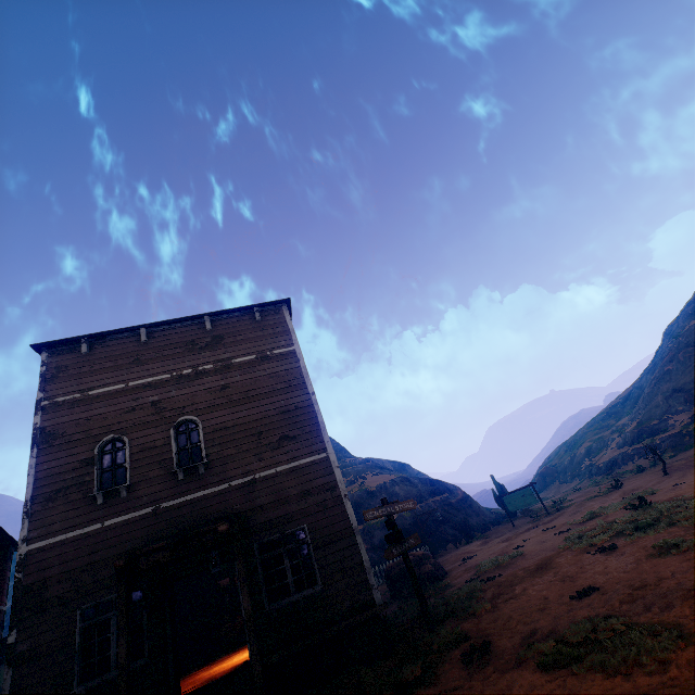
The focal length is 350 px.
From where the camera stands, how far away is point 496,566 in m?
13.4

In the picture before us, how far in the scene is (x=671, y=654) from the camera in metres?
4.27

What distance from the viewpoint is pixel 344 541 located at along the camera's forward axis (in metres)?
9.39

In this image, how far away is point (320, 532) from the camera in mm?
9438

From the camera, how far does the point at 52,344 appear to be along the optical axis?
11.4 metres

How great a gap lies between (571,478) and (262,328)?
162 ft

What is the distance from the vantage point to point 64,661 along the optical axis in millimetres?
7520

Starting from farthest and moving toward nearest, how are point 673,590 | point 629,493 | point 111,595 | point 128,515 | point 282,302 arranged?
point 629,493 → point 282,302 → point 128,515 → point 111,595 → point 673,590

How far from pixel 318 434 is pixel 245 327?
488 centimetres

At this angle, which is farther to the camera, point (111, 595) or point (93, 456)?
point (93, 456)

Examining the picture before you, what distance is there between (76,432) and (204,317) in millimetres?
5136

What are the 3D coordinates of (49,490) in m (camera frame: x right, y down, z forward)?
(-7.92, 3.79, 9.23)

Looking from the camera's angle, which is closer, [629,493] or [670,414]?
[629,493]

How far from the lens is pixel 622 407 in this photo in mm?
52656

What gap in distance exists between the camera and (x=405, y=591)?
14281mm

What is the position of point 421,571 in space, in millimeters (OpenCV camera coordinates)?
(3355, 10113, 15672)

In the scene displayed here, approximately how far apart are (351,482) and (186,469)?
30893mm

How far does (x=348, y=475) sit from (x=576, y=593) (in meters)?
35.2

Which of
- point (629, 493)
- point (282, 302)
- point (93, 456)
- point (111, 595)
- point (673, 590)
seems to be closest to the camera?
point (673, 590)

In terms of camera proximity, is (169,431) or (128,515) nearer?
(128,515)

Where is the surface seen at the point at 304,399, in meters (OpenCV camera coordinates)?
(-1.42, 1.71, 11.52)

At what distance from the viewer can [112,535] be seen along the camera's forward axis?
884 centimetres

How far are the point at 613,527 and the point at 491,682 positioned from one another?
32.8 ft
